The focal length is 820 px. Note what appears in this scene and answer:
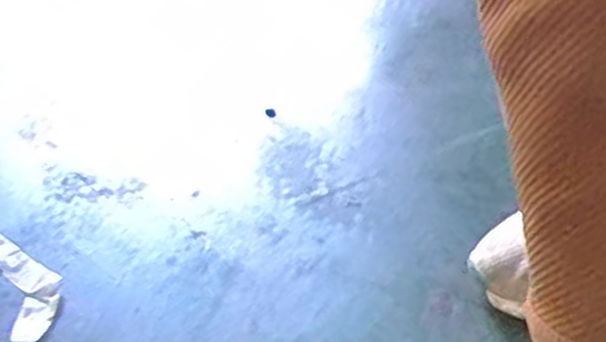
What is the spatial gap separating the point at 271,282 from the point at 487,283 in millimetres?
173

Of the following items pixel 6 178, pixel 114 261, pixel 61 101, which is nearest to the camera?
pixel 114 261

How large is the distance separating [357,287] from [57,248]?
0.271 metres

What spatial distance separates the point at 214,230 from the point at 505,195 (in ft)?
0.847

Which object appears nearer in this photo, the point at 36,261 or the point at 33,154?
the point at 36,261

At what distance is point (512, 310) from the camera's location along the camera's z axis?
24.33 inches

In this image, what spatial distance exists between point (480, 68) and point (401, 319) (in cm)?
37.1

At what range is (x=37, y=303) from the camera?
0.677 meters

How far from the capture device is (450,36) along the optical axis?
3.189ft

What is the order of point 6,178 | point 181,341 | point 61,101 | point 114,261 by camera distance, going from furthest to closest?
point 61,101 → point 6,178 → point 114,261 → point 181,341

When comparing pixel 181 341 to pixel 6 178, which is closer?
pixel 181 341

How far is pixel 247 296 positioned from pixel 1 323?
0.201m

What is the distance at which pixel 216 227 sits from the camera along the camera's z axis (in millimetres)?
728

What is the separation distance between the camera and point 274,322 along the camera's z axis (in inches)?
25.33

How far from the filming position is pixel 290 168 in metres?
0.790

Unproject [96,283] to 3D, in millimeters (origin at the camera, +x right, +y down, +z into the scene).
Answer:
(-175, 95, 692)

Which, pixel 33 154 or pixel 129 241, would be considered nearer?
pixel 129 241

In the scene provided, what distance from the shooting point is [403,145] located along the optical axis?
815 millimetres

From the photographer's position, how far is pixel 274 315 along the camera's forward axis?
0.649 metres

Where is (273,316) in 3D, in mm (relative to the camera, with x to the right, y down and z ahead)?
(-23, 114, 648)

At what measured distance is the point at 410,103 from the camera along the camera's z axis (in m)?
0.869

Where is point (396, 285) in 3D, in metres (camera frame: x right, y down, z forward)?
(0.074, 0.091, 0.662)

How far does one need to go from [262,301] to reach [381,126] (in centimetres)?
26.2
